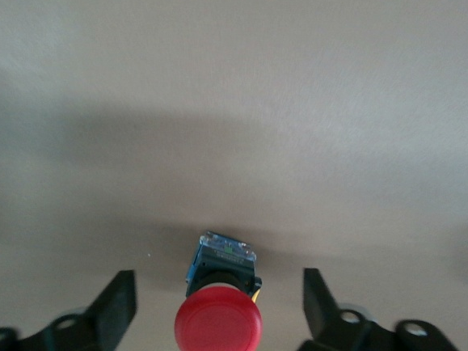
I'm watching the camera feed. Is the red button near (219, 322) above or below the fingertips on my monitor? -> below
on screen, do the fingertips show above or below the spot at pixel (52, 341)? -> above
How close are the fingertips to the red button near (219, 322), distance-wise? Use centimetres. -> 3.4
